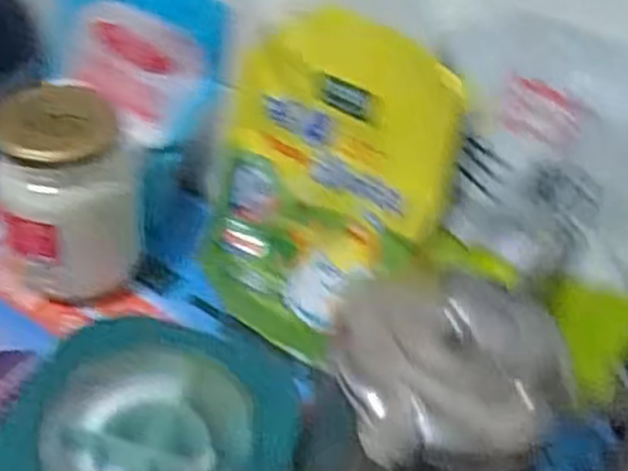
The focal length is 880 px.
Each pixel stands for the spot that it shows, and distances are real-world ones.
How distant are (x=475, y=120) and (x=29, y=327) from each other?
29.5 centimetres

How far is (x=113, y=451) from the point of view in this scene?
41.6 cm

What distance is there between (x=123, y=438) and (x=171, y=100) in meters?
0.262

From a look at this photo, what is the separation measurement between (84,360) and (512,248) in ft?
0.760

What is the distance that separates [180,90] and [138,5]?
6.1 cm

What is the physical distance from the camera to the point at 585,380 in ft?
1.647

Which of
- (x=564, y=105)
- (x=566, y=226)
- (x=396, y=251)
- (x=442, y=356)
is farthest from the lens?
(x=396, y=251)

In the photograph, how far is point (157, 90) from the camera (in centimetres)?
59.9

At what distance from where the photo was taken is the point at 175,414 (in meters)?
0.427

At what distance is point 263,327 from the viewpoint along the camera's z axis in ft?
1.776

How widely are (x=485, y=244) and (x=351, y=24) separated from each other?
0.457 feet

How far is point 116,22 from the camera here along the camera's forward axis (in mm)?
582

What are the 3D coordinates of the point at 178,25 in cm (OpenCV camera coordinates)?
(-8.5, -13.3, 55.3)

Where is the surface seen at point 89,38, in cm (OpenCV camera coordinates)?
(-15.5, -13.6, 60.3)

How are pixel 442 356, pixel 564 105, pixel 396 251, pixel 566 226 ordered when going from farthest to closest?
1. pixel 396 251
2. pixel 566 226
3. pixel 564 105
4. pixel 442 356

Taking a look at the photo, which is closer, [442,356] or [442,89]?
[442,356]

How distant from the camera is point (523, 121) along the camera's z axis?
0.422 metres

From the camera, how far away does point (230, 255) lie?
1.801 feet

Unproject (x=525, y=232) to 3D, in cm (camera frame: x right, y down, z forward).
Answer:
(11.1, -0.1, 46.3)

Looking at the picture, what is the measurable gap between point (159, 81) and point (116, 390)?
24.2 centimetres

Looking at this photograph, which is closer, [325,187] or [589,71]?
[589,71]

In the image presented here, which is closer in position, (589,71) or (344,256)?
(589,71)

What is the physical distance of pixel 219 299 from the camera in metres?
0.552
